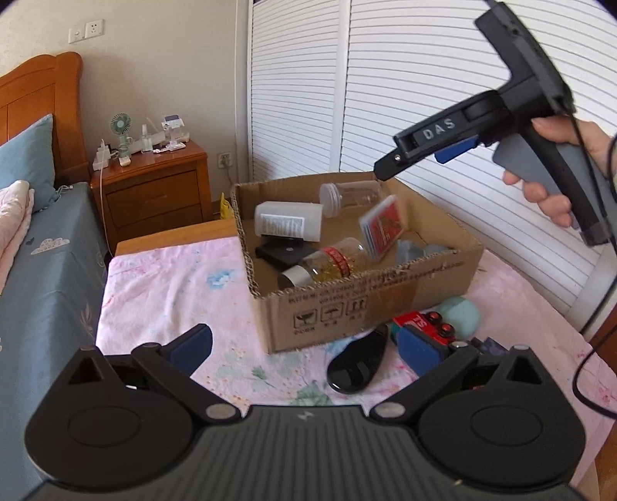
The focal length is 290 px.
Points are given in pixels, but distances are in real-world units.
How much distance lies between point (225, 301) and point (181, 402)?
25.1 cm

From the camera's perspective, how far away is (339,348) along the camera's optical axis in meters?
0.262

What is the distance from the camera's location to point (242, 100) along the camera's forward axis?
1308mm

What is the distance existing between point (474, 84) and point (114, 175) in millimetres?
1112

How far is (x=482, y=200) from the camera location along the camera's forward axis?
500 mm

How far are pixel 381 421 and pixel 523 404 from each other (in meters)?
0.037

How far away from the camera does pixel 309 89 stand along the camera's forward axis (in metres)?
0.872

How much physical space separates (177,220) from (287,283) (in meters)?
0.988

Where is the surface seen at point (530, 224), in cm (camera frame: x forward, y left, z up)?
(42.0, -42.9, 6.6)

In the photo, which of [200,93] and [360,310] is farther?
[200,93]

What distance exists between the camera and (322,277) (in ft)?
0.874

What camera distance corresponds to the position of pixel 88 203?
2.593ft

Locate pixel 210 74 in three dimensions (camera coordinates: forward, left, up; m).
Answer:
(1.154, 0.468, 0.915)

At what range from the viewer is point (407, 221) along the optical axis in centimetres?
41.4

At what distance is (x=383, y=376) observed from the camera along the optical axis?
0.777 feet

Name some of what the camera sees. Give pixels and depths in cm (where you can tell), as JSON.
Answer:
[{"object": "cardboard box", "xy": [309, 304], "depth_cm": 22.6}, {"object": "red toy vehicle", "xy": [427, 325]}, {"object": "pink floral cloth", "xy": [165, 297], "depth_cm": 30.7}]

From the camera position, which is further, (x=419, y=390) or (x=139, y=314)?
(x=139, y=314)

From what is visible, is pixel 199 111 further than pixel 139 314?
Yes
